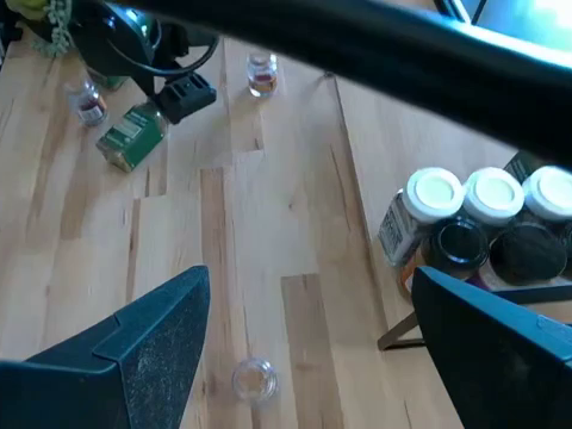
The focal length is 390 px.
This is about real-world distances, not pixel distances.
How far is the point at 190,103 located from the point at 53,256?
24.8 cm

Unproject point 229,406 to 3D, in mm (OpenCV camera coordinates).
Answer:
(-56, 189, 374)

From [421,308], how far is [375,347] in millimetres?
324

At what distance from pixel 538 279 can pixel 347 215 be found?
0.23m

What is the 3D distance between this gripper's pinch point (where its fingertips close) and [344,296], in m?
0.33

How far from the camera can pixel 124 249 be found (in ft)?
1.49

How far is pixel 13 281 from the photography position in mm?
437

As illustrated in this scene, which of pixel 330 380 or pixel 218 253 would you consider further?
pixel 218 253

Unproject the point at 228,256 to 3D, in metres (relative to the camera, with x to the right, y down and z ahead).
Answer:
(-0.067, 0.049, 0.448)

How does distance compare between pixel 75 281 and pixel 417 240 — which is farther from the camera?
pixel 75 281

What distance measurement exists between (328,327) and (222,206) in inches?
7.59

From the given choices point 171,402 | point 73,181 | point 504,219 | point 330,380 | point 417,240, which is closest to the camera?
point 171,402

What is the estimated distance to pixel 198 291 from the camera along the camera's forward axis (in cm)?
9.2

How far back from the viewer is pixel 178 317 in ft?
0.26

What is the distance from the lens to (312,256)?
0.45 metres

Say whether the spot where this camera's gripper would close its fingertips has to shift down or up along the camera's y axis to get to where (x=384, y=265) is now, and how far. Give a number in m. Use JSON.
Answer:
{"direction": "down", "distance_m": 0.033}

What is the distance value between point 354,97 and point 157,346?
48.1 centimetres

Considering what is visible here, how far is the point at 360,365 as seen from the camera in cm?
39.1

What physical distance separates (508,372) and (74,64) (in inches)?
27.99

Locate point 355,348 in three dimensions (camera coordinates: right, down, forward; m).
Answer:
(0.072, 0.138, 0.399)

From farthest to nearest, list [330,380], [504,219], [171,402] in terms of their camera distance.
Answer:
[330,380] > [504,219] > [171,402]

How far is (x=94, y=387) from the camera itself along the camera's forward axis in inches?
2.01

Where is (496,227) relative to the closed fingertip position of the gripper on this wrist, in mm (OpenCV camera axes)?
(157, -9, 196)

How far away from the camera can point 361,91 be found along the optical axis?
50.8 centimetres

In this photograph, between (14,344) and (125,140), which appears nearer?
(14,344)

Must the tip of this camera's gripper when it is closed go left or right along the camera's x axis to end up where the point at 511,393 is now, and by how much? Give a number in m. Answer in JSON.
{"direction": "right", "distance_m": 0.032}

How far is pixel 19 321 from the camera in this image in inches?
16.34
